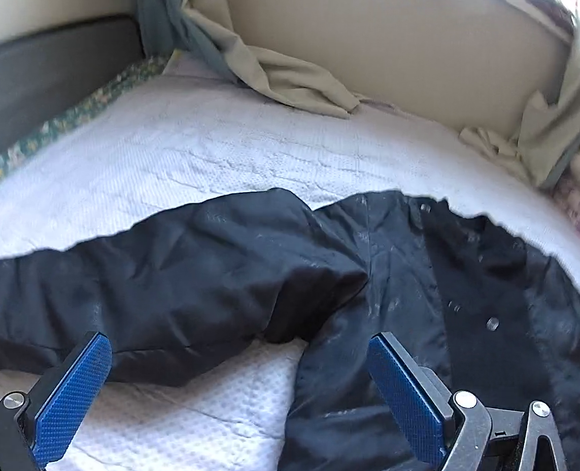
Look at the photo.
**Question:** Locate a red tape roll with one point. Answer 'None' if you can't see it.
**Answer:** None

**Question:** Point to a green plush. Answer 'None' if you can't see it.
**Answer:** None

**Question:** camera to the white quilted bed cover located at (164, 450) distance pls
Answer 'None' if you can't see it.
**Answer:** 17.4 cm

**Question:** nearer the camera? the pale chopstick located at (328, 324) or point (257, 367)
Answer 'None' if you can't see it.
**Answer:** None

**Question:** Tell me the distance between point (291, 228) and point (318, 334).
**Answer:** 9.2 cm

